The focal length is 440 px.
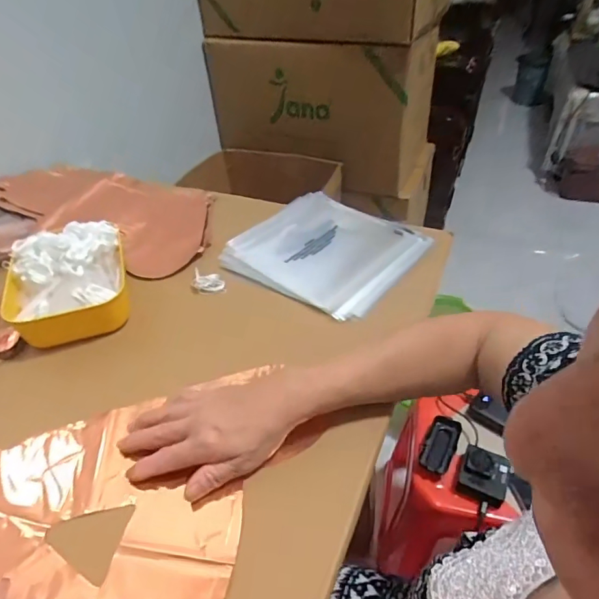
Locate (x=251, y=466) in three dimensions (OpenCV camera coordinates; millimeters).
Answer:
(-43, 150, 399)

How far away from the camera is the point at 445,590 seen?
0.956 feet

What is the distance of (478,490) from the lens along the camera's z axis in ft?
2.317

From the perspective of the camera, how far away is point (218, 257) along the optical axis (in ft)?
2.152

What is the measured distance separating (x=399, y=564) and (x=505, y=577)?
765 millimetres

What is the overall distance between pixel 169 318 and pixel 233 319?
86 mm

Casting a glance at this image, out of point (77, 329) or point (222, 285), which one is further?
point (222, 285)

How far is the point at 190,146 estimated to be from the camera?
5.225 feet

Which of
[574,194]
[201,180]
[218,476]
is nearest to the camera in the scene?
[218,476]

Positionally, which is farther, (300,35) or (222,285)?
(300,35)

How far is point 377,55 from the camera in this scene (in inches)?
45.44

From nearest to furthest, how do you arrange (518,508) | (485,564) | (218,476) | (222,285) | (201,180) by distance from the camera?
(485,564), (218,476), (222,285), (518,508), (201,180)

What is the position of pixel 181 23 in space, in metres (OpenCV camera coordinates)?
(-0.309, -0.723, 1.162)

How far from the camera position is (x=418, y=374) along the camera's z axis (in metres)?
0.423

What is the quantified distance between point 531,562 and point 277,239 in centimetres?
51.6

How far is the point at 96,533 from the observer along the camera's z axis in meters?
0.383

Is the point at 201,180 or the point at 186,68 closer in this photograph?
the point at 186,68

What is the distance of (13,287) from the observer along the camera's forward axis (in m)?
0.562

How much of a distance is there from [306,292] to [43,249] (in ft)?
1.100

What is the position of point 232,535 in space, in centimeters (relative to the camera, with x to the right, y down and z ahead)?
(-5.6, 19.6, 36.9)

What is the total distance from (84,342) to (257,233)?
0.284 meters

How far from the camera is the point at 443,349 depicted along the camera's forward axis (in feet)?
1.387

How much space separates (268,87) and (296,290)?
1082mm
